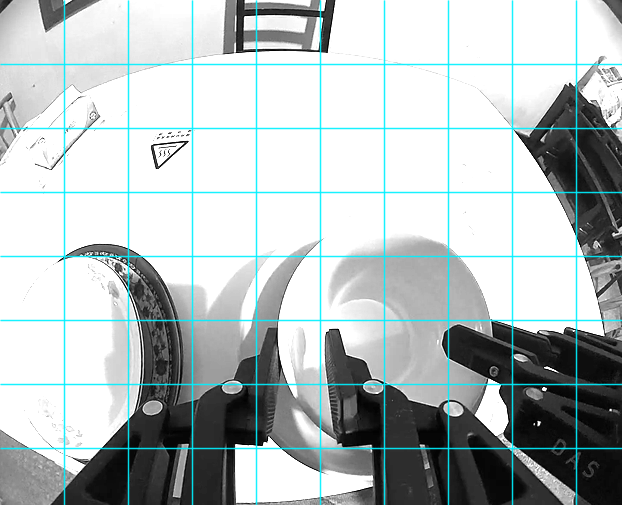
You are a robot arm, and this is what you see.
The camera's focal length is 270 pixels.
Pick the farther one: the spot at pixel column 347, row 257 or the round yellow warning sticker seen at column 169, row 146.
I'd go with the round yellow warning sticker seen at column 169, row 146.
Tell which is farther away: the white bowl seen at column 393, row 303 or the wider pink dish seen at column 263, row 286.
The white bowl, it's more distant.
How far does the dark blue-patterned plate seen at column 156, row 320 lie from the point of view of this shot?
Approximately 17.5cm.
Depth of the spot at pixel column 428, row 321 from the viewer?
Approximately 15.2cm.
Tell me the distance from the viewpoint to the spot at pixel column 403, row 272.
Depth: 15.3cm.
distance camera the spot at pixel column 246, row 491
The spot at pixel column 246, row 491 sits about 13.8cm away.
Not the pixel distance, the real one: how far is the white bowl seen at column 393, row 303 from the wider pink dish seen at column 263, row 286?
My estimate is 8.4cm.
